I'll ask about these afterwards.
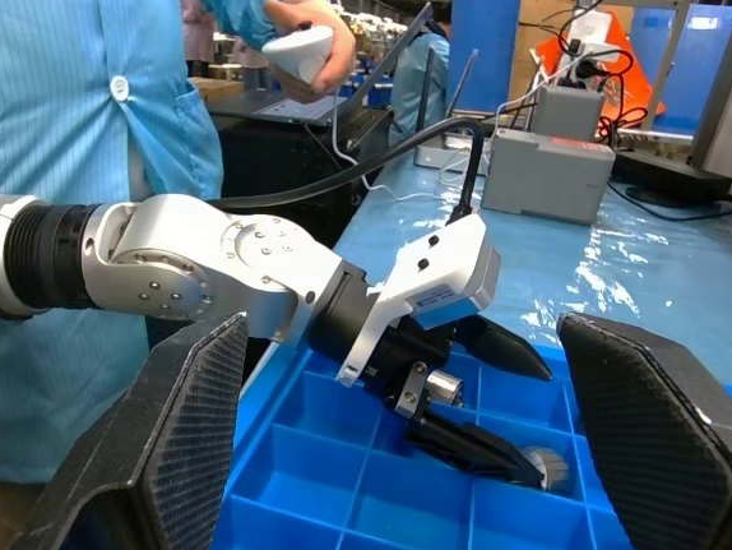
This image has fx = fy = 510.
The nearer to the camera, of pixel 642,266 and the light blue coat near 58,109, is the light blue coat near 58,109.
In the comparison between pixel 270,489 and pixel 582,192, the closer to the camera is pixel 270,489.
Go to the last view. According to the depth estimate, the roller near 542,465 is 269 mm from the camera.
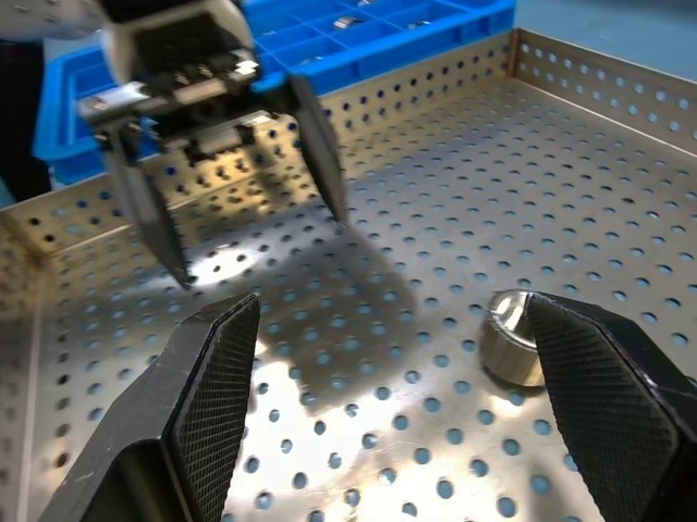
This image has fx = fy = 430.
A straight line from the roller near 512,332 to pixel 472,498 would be 62 mm long.
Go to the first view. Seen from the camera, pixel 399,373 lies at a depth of 261 mm.
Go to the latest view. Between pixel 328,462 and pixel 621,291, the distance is 156 mm.
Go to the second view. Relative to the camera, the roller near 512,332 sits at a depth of 160 mm.
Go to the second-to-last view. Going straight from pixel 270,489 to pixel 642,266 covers 562 mm.
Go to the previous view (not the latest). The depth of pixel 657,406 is 73 mm.
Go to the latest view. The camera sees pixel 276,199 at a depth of 290 mm.
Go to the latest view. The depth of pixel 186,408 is 61 mm.
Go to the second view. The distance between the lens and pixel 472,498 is 150 mm.
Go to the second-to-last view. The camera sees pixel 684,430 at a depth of 68 mm.
